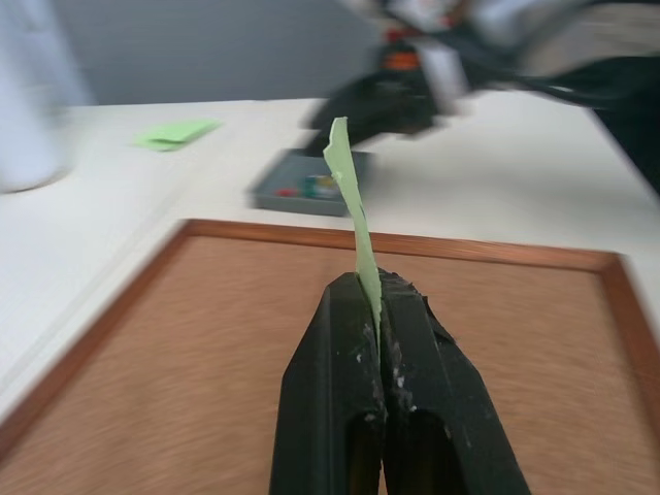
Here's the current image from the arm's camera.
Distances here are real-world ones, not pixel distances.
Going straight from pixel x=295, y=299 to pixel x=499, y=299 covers 4.5 inches.
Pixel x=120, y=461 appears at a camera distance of 6.8 inches.
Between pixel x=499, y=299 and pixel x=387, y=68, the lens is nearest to pixel x=499, y=299.
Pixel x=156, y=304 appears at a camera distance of 9.8 inches.
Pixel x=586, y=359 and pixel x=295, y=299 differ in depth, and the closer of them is pixel x=586, y=359.
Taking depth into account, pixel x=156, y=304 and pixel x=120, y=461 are 3.8 inches apart.
